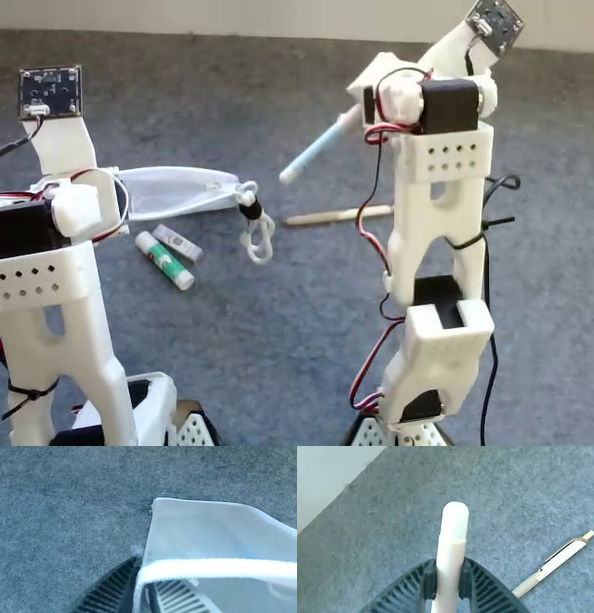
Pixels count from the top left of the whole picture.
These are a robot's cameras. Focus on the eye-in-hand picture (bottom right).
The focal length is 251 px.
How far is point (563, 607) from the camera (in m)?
0.276
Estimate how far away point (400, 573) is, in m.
0.390
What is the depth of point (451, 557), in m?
0.118
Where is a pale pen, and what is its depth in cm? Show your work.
Pixel: (451, 546)
Edges: (437, 576), (459, 578)
Apparent span = sqrt((459 - 437)^2 + (578 - 576)^2) = 22 px
Real span ≈ 1.1 cm
Distance = focal length * real span / apparent span = 251 * 1.1 / 22 = 12.6 cm
